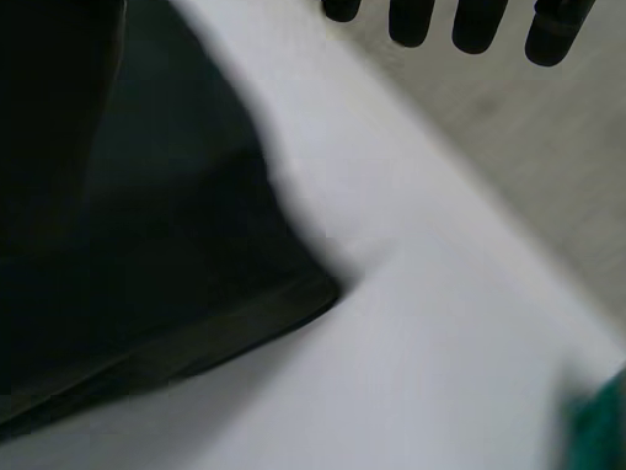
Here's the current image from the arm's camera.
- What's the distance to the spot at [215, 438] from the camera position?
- About 0.198 metres from the camera.
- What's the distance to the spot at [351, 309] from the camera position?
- About 0.317 metres from the camera.
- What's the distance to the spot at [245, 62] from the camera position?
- About 0.454 metres from the camera.
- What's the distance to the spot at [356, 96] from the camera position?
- About 0.634 metres from the camera.
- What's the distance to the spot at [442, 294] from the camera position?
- About 0.425 metres from the camera.
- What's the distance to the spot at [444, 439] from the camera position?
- About 0.298 metres from the camera.
